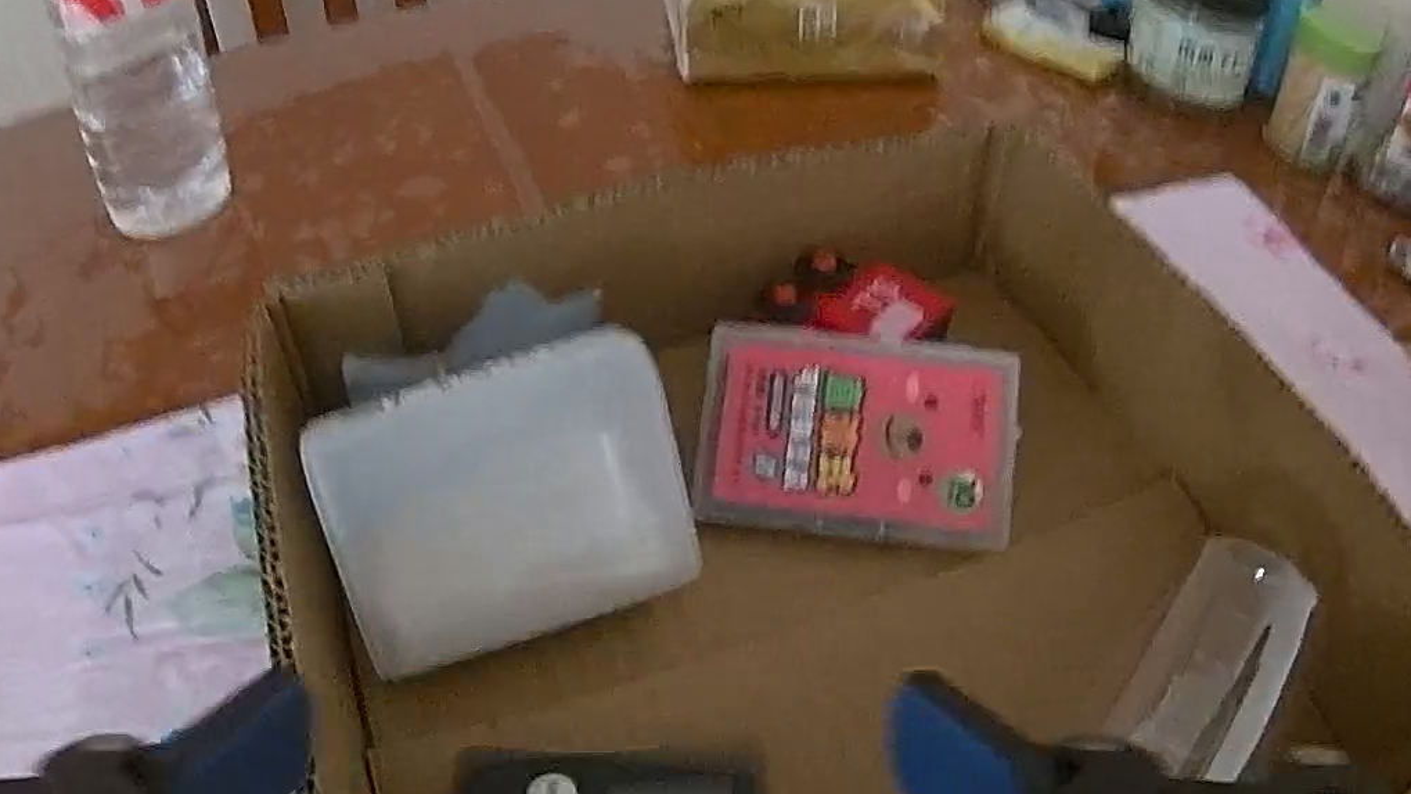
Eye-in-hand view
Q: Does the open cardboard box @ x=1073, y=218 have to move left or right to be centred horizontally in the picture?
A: Left.
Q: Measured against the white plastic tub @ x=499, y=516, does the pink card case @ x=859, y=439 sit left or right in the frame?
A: Right.
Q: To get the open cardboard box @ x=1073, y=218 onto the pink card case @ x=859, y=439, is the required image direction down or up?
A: Down.
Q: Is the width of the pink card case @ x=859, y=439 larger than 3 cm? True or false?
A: True.
